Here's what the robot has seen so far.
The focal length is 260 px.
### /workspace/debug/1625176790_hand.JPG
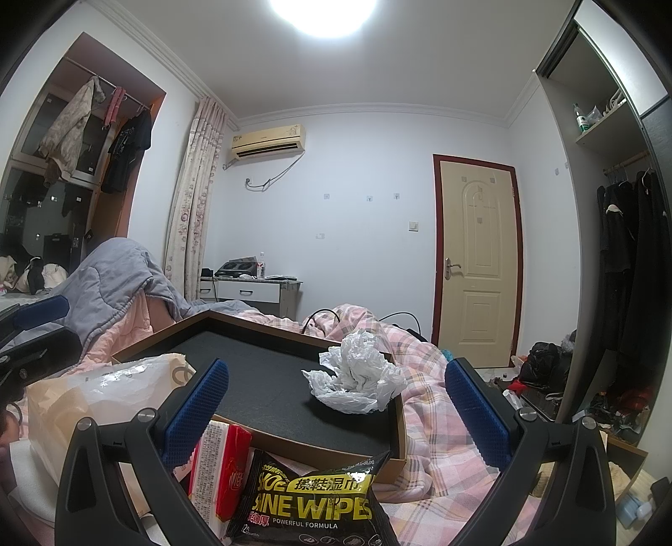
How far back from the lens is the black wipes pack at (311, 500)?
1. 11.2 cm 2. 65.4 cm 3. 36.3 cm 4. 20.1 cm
1. 11.2 cm
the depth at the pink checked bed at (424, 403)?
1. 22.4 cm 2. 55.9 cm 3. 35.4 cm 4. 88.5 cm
3. 35.4 cm
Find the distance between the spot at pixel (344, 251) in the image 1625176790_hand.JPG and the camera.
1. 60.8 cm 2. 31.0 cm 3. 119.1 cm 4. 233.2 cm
4. 233.2 cm
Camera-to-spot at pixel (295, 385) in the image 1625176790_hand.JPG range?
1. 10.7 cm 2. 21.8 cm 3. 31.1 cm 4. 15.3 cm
3. 31.1 cm
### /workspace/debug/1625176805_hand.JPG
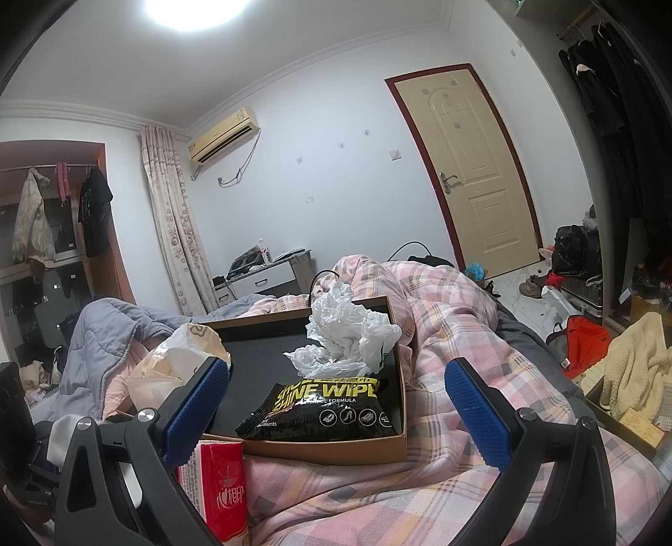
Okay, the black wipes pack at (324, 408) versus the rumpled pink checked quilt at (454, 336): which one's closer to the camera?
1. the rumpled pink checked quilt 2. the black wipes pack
2. the black wipes pack
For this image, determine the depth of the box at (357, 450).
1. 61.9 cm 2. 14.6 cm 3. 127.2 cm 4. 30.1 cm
2. 14.6 cm
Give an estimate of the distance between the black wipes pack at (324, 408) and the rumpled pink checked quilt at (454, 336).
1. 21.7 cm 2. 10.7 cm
1. 21.7 cm
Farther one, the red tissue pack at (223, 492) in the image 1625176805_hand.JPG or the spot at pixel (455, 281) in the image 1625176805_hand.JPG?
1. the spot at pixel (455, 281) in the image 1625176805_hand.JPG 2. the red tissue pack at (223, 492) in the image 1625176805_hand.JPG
1. the spot at pixel (455, 281) in the image 1625176805_hand.JPG
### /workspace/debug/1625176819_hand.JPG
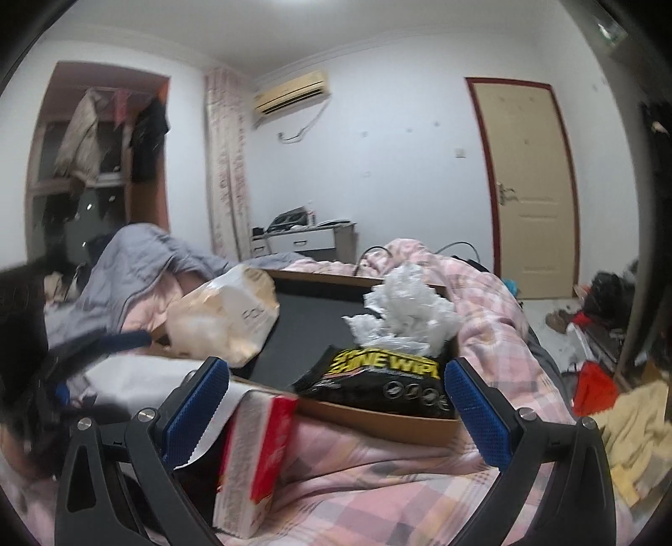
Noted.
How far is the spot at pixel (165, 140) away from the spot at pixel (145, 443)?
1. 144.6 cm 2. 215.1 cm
2. 215.1 cm
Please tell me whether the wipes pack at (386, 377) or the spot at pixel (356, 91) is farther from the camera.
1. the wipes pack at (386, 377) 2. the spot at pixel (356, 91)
2. the spot at pixel (356, 91)
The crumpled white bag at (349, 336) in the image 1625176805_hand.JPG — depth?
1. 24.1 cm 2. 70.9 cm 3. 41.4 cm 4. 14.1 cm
1. 24.1 cm
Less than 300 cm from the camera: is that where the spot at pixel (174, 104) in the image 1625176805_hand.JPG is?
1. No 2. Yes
2. Yes
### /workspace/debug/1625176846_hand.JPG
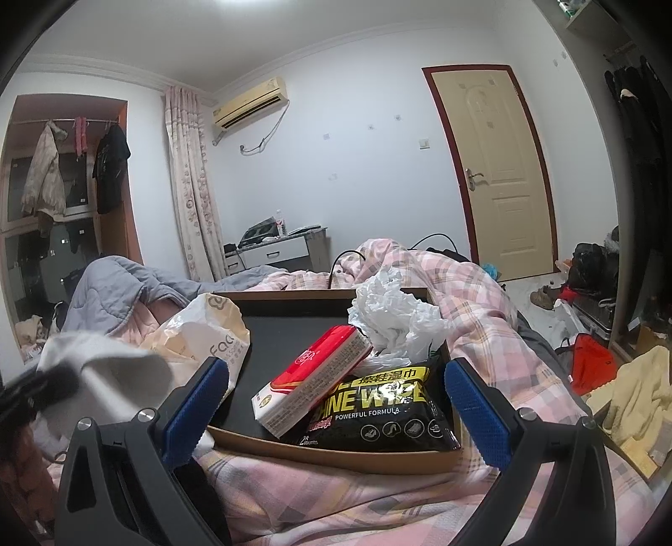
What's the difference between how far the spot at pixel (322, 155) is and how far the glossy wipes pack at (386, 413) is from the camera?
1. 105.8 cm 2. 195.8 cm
2. 195.8 cm
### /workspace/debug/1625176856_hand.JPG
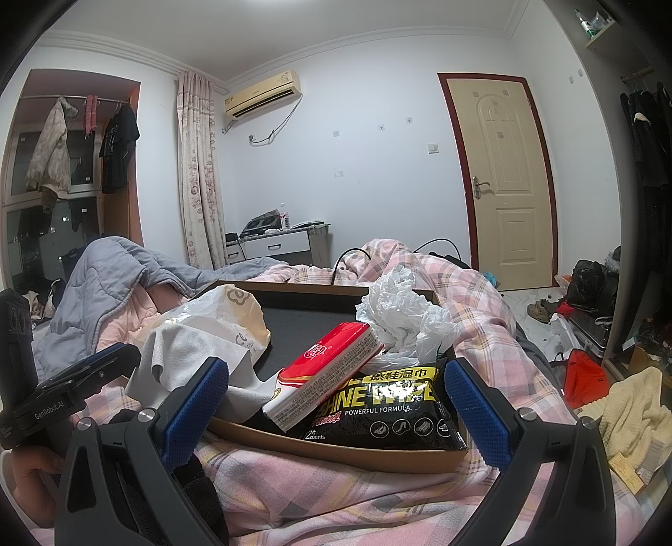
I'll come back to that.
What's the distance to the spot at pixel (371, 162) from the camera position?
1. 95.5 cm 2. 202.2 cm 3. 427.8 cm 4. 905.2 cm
2. 202.2 cm
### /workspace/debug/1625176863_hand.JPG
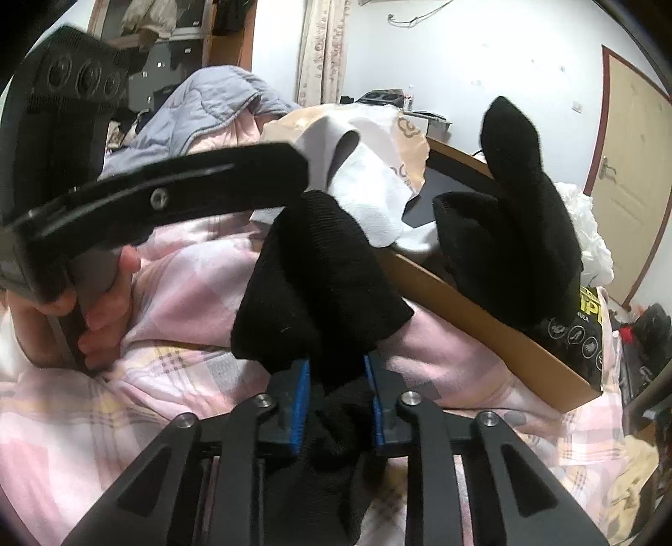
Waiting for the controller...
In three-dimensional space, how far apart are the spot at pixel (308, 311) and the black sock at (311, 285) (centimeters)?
1.0 cm
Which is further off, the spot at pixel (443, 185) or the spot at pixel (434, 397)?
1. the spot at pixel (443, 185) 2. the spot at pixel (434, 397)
1. the spot at pixel (443, 185)
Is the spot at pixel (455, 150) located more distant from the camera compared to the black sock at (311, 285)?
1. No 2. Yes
2. Yes
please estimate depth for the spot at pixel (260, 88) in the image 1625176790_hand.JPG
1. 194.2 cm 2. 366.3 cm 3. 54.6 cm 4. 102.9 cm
1. 194.2 cm
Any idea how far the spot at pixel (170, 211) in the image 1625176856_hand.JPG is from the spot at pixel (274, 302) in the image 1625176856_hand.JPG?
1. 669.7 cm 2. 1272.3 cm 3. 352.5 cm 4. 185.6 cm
4. 185.6 cm
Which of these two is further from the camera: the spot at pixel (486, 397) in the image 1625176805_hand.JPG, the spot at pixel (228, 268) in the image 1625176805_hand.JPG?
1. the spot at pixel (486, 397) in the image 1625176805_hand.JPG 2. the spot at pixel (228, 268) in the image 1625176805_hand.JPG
2. the spot at pixel (228, 268) in the image 1625176805_hand.JPG
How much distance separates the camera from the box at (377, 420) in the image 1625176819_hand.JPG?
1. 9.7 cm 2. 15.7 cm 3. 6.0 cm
2. 15.7 cm
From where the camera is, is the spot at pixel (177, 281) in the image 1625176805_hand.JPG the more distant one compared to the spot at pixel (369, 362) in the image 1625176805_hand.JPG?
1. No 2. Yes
2. Yes
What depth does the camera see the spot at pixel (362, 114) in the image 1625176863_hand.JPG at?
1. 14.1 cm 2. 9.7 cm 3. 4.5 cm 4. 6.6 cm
1. 14.1 cm
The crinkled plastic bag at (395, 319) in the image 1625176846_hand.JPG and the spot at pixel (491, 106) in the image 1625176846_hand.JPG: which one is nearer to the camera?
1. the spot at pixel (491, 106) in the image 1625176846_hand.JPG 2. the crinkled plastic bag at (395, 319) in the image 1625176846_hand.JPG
2. the crinkled plastic bag at (395, 319) in the image 1625176846_hand.JPG
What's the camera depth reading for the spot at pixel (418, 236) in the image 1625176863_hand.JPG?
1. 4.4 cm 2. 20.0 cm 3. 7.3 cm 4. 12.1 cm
4. 12.1 cm
